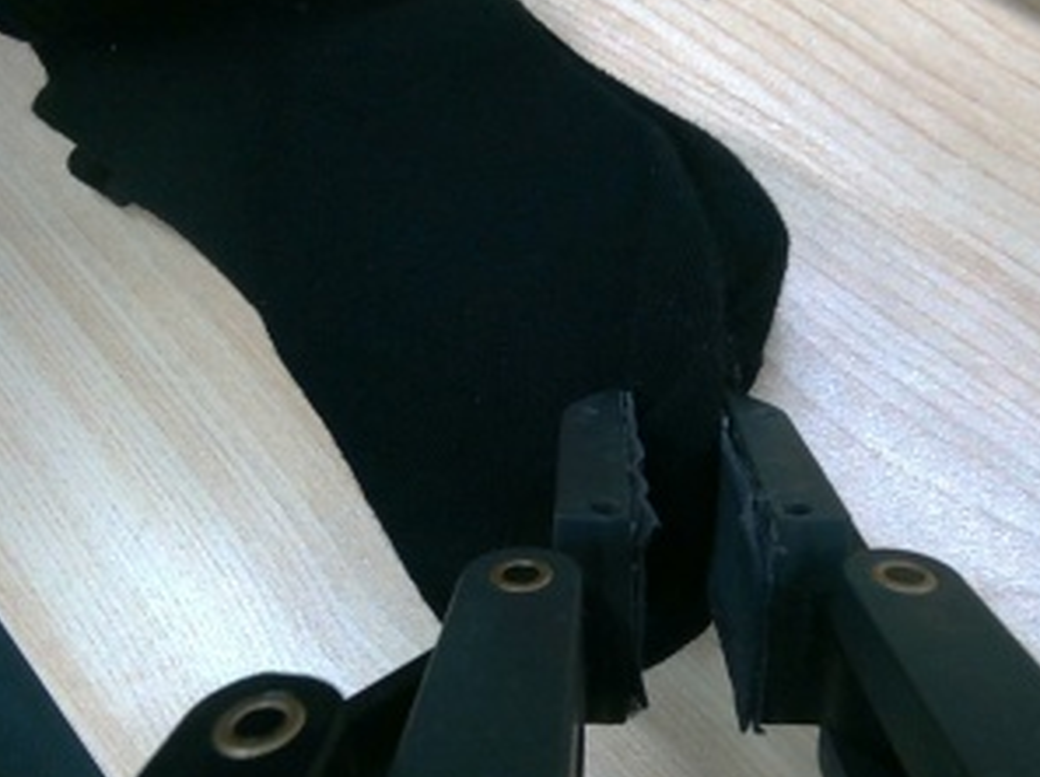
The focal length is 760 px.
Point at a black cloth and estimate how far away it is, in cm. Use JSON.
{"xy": [498, 246], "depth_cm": 13.2}
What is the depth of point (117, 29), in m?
0.171
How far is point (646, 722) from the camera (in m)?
0.126
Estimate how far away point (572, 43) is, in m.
0.155
